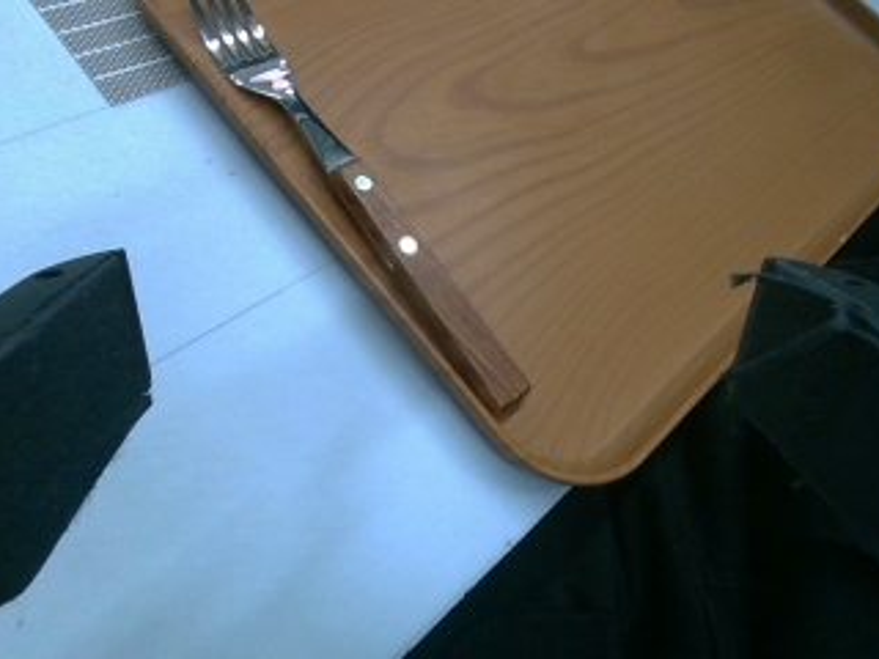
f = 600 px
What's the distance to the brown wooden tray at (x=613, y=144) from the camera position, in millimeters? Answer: 261
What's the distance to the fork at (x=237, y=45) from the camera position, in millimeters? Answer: 225
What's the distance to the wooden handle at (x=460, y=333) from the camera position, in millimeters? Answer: 194
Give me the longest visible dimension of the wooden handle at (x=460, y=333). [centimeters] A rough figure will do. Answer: 10
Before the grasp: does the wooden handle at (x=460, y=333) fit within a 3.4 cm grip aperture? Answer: Yes.
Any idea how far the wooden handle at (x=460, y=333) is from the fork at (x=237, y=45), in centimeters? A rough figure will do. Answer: 14
